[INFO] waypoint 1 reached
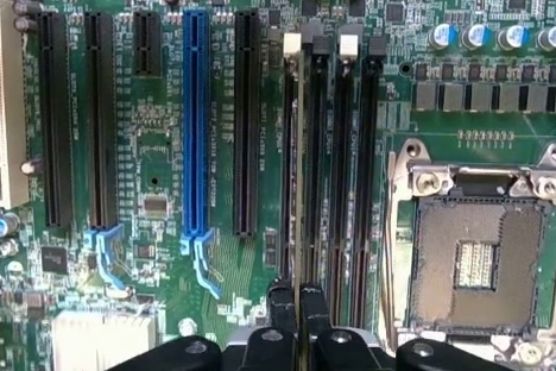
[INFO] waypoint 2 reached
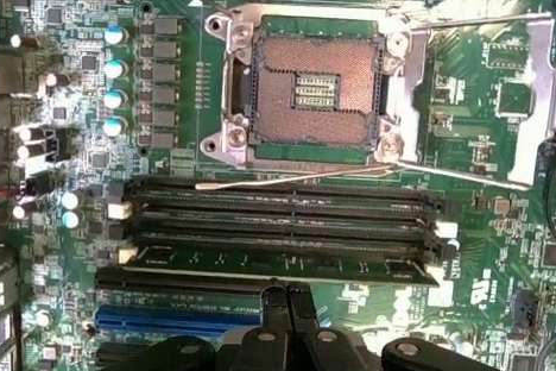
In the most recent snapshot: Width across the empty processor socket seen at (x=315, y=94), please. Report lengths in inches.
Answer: 2 in
